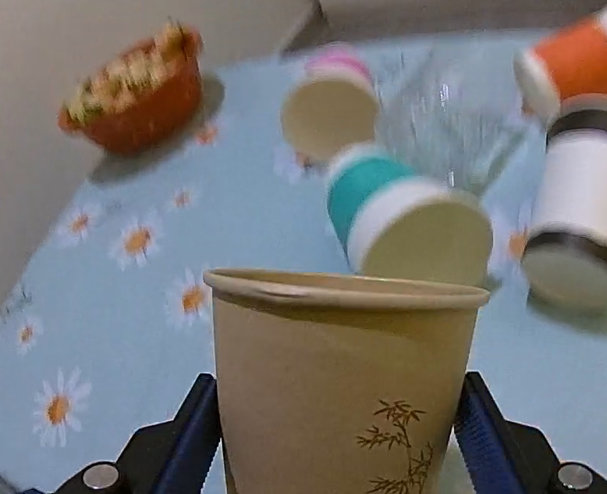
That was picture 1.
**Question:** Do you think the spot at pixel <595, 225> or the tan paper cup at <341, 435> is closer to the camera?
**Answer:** The tan paper cup at <341, 435>

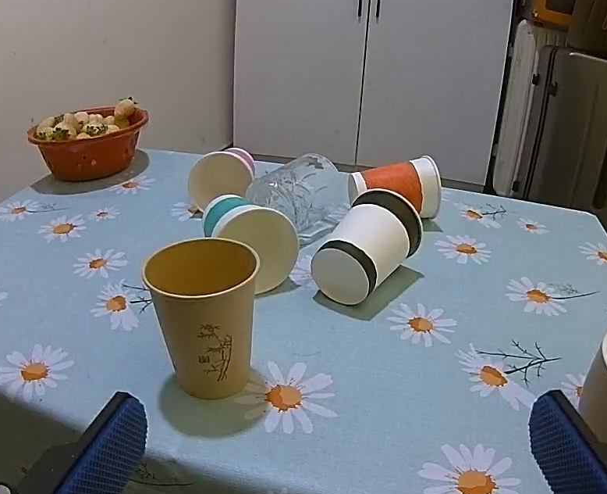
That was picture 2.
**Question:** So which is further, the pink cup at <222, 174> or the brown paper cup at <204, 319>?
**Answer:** The pink cup

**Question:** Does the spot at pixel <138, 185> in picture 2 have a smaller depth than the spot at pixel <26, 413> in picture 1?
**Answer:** No

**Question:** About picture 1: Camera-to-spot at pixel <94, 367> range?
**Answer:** 31.7 centimetres

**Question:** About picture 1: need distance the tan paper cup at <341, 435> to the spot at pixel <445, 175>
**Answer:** 22.9 centimetres

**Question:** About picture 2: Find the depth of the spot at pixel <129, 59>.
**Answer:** 119.2 centimetres

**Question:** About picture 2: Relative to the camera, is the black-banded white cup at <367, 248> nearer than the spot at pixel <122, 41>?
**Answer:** Yes

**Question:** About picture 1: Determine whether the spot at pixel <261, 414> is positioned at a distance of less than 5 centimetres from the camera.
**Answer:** No

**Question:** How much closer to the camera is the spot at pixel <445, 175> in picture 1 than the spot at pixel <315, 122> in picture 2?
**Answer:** 151.8 centimetres

